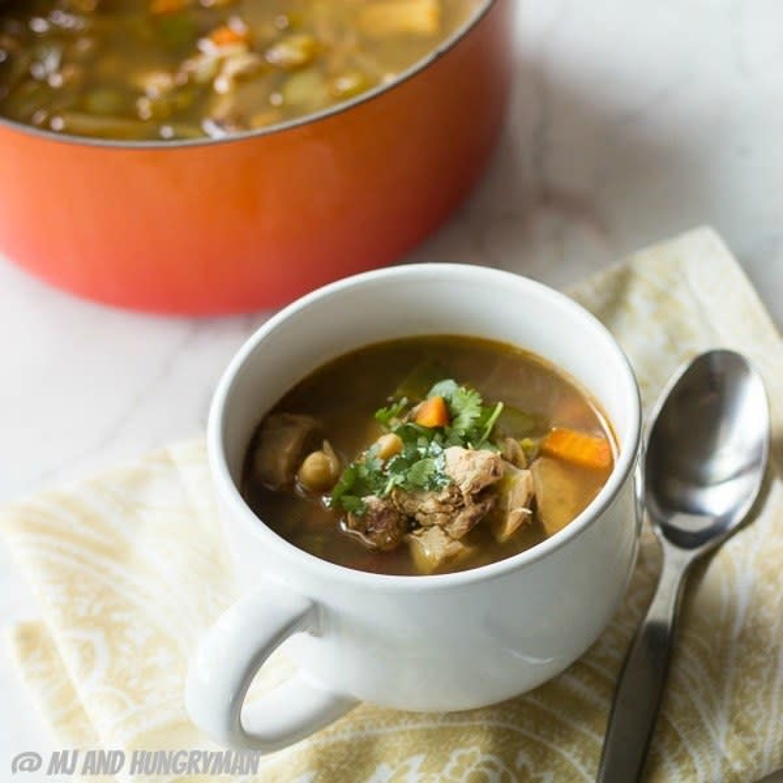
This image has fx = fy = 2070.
Can you estimate how wide the white ceramic mug at <410, 612> actually is? (in inches) Roughly is fine. Leave out the unit. 4
What would you say the width of the chunk of chicken at <456, 495> is? (in inches) Roughly is fine. Leave out the unit. 1
Along whichever side is longest, how long is the cilantro garnish at <416, 448>? (in inches) Roughly is fine. Leave out the unit. 2
